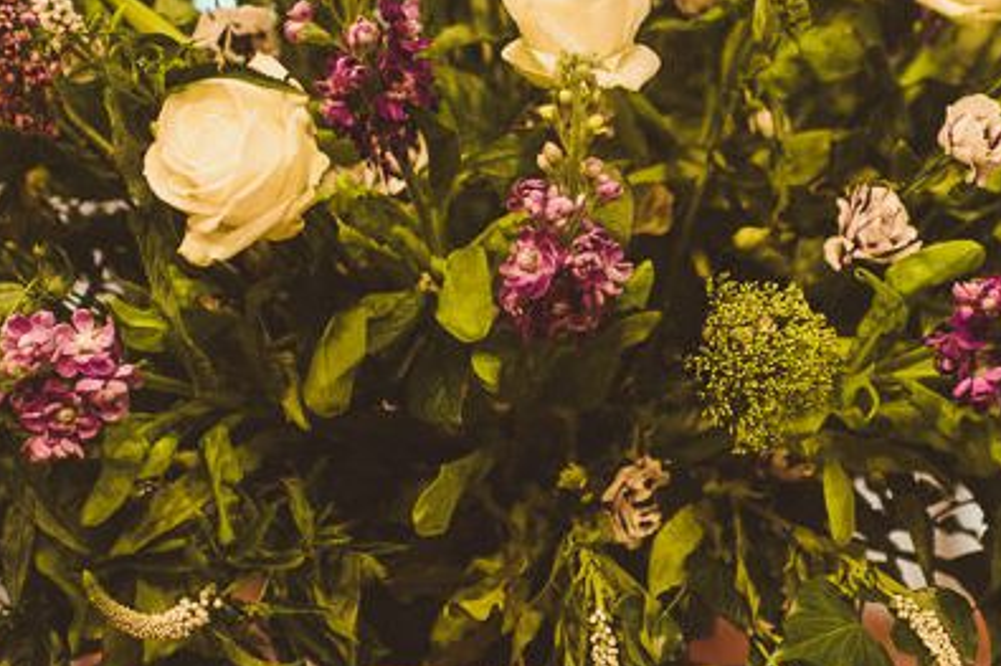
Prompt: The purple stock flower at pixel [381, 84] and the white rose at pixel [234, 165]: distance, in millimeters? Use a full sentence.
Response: The vector from the purple stock flower at pixel [381, 84] to the white rose at pixel [234, 165] has a length of 85 mm.

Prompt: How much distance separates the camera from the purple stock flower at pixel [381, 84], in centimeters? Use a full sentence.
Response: The purple stock flower at pixel [381, 84] sits 158.0 cm from the camera.

